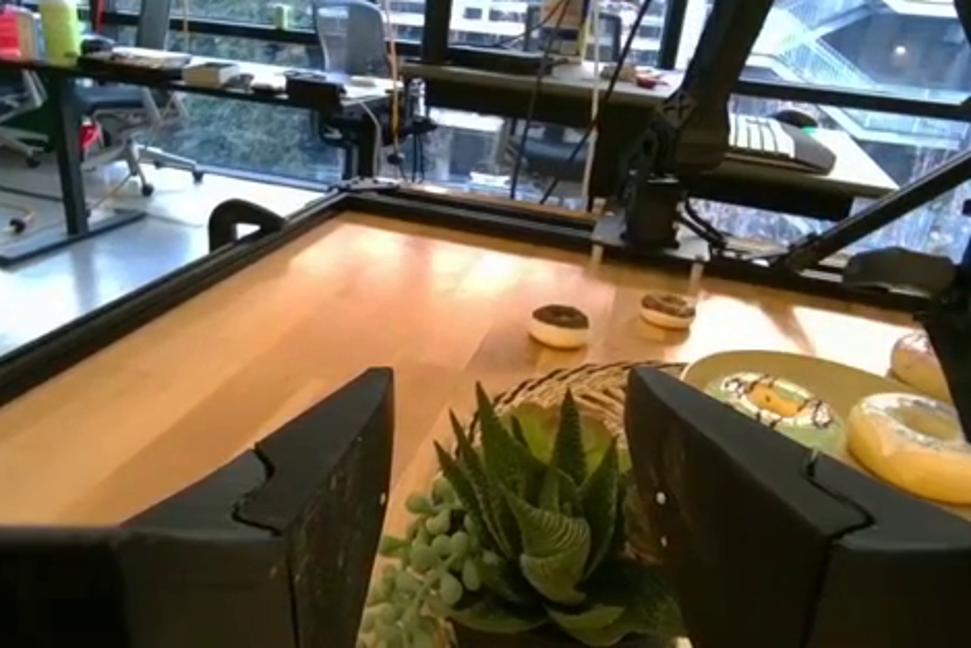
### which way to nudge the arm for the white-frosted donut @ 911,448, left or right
Right, no doubt.

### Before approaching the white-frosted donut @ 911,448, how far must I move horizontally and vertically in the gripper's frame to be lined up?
The gripper should go 25.1 centimetres to the right and 16.4 centimetres down.

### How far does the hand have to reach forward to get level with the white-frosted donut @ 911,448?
About 23.1 centimetres along the axis.

